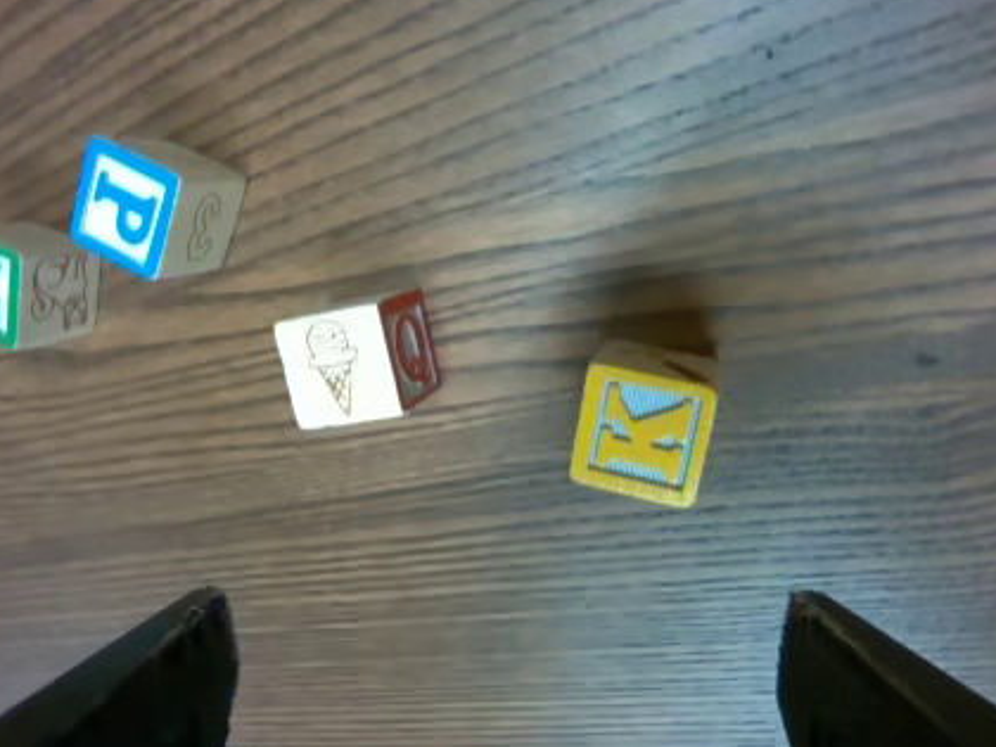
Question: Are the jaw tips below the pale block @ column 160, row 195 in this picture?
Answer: yes

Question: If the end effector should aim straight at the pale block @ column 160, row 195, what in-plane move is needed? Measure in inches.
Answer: left: 3.5 in, then up: 1.0 in

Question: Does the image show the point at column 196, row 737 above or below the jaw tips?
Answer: below

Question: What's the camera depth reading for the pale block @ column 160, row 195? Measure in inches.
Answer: around 7.8 in

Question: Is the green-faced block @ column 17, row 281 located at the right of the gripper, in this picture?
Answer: no

